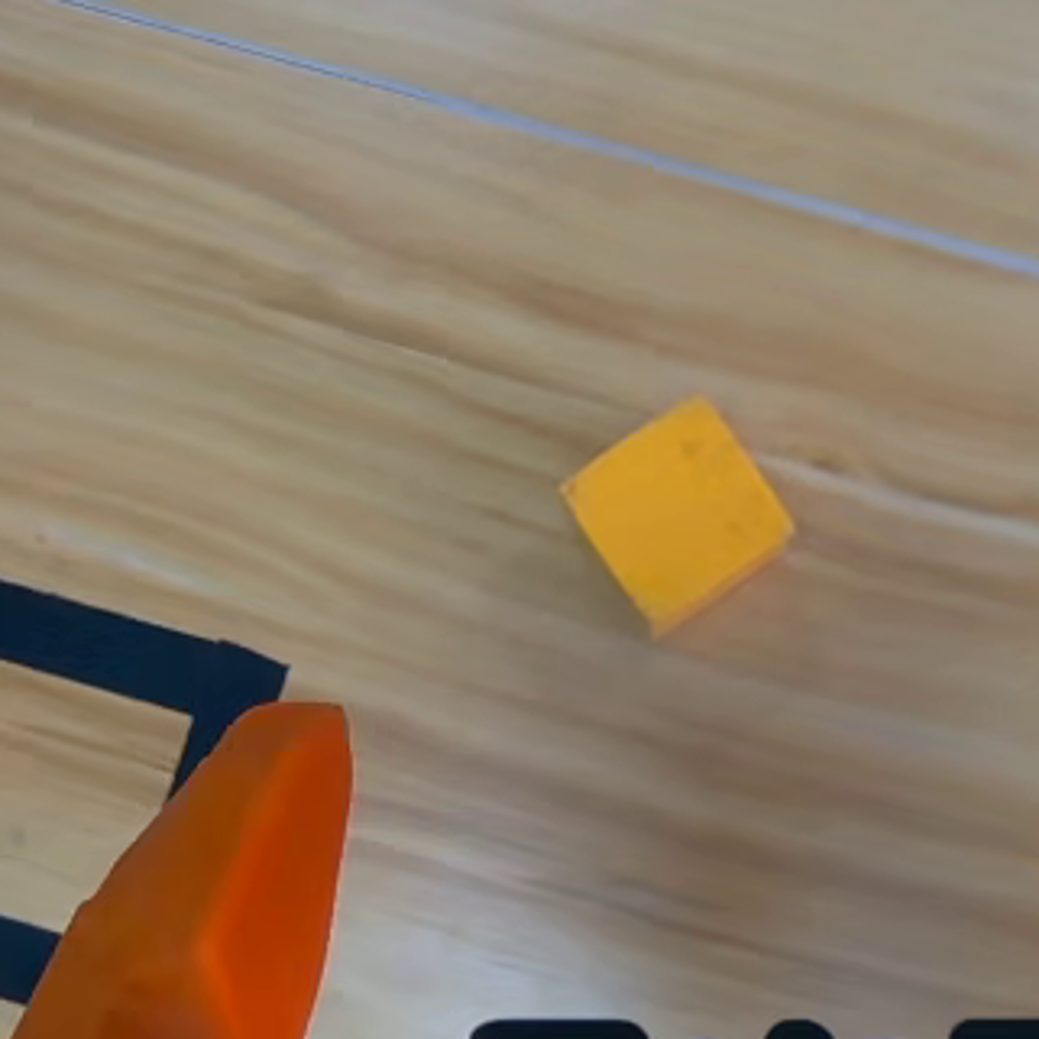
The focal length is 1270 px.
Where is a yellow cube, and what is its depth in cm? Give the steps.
Location: (678, 513)
Edges: (625, 439), (734, 588)
Span in pixels = √((734 - 625)² + (588 - 439)²) = 185 px
Physical span ≈ 4.2 cm
Depth = focal length · physical span / span in pixels = 1270 · 4.2 / 185 = 28.8 cm
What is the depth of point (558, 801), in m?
0.320
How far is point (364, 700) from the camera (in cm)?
32.2
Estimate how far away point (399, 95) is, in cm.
33.4
